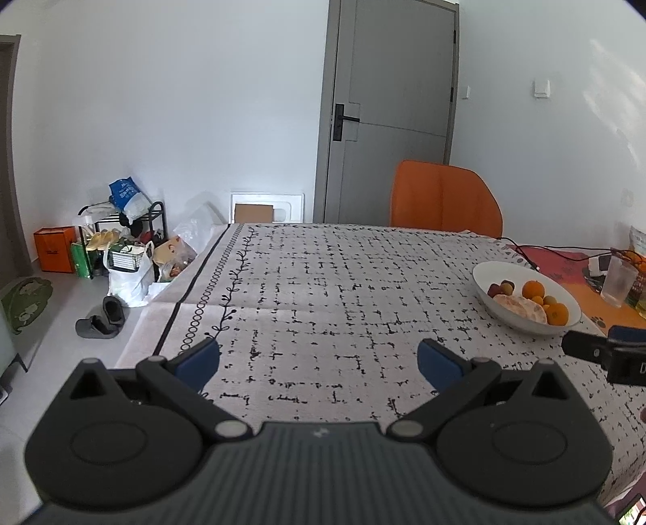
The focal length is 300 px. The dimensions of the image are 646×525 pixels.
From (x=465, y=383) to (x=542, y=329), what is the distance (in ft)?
1.152

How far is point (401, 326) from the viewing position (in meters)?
0.360

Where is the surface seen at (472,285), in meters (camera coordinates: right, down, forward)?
(0.262, 0.026, 0.469)

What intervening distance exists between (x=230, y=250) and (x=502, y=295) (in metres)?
0.467

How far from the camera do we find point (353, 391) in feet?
0.862

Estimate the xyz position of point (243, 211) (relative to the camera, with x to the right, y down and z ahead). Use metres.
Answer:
(-0.482, -0.366, 1.812)

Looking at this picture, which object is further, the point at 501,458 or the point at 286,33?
the point at 286,33

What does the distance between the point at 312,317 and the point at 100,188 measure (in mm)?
2125

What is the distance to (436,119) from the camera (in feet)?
5.546

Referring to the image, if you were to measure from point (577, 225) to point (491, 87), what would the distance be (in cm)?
94.2

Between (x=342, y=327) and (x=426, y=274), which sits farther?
(x=426, y=274)

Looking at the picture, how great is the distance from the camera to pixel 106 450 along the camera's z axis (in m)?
0.042

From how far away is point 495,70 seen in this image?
1.159 m

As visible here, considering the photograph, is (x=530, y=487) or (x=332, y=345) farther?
(x=332, y=345)

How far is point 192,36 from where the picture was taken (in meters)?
1.310

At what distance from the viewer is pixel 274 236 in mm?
606

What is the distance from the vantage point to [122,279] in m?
1.470

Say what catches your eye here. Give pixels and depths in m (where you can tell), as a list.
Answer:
- white bowl [525, 323]: 0.327 m
- orange mat [606, 311]
- fruits [529, 303]: 0.383 m
- patterned tablecloth [323, 283]: 0.434 m
- grey door [388, 109]: 1.648 m
- orange chair [444, 202]: 0.987 m
